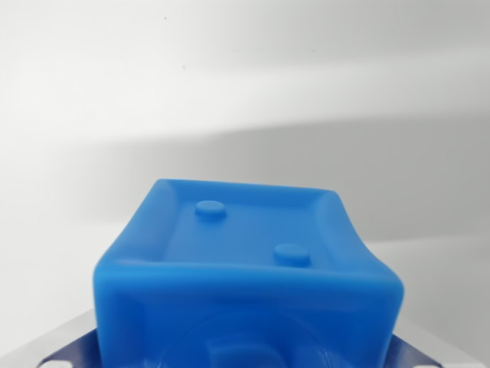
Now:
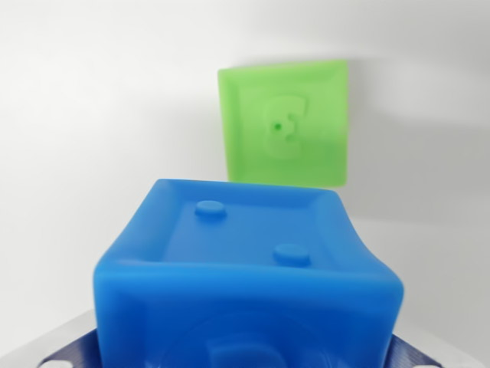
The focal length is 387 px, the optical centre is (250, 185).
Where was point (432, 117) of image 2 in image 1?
out of view
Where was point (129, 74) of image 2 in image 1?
out of view
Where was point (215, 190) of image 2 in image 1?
moved
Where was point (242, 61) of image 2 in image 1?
out of view
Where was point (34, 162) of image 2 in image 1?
out of view
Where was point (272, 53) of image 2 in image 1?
out of view
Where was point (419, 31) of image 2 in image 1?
out of view
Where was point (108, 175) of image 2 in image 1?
out of view
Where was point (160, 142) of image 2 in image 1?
out of view
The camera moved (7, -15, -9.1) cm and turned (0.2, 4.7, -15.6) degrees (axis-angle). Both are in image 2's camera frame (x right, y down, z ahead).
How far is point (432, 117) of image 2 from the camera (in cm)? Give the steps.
Match in image 1: out of view, so can't triangulate
Estimated depth ≈ 21.5 cm
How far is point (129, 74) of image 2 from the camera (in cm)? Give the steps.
Match in image 1: out of view, so can't triangulate
Estimated depth ≈ 21.0 cm
